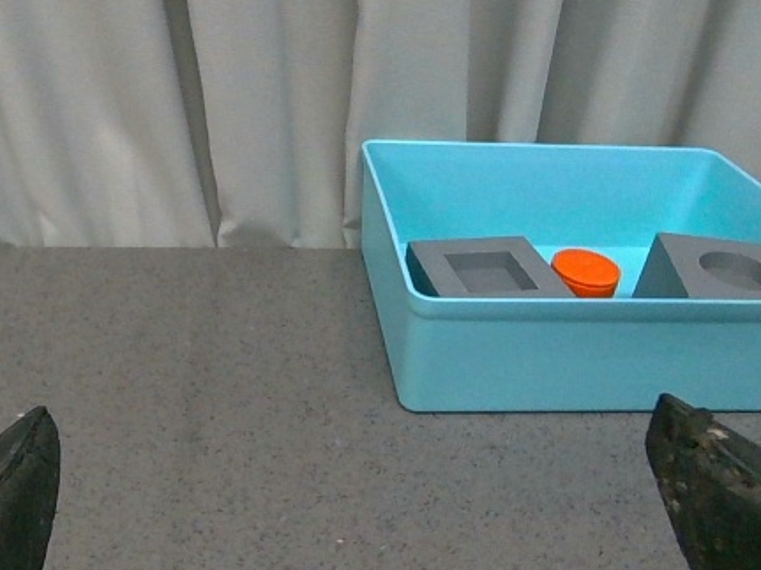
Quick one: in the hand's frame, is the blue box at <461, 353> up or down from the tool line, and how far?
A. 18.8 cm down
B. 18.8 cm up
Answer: A.
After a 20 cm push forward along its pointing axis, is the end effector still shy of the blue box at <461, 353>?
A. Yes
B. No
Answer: A.
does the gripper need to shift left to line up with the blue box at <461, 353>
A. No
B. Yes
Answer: A.
